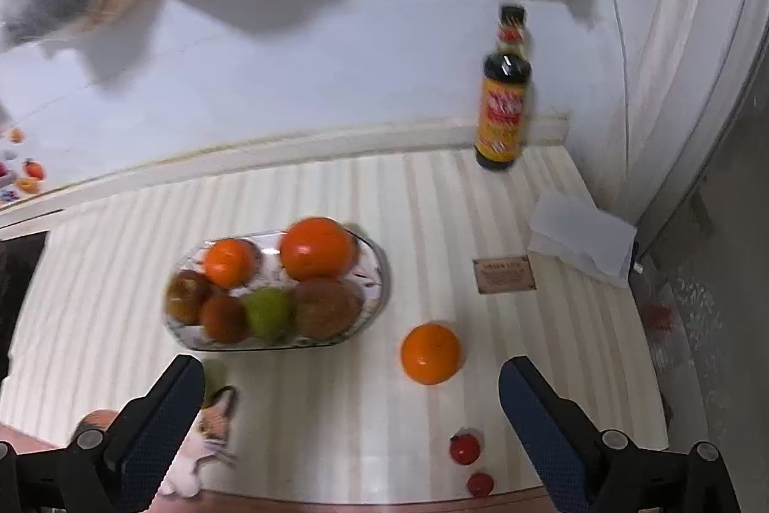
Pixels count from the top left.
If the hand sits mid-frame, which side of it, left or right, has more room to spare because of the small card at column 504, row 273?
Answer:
left
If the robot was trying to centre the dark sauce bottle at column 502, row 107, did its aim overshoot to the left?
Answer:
yes
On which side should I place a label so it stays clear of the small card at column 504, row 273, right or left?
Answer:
left
